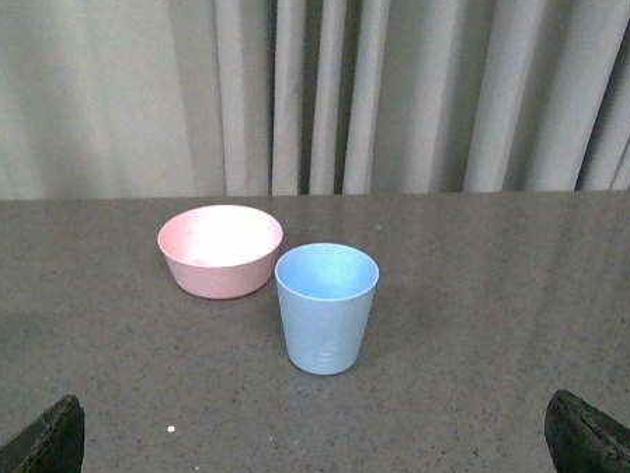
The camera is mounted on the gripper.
Question: How far would the fingers have to move in a straight line to touch the cup at (x=327, y=282)? Use centimeters.
Answer: About 35.7 centimetres straight-line.

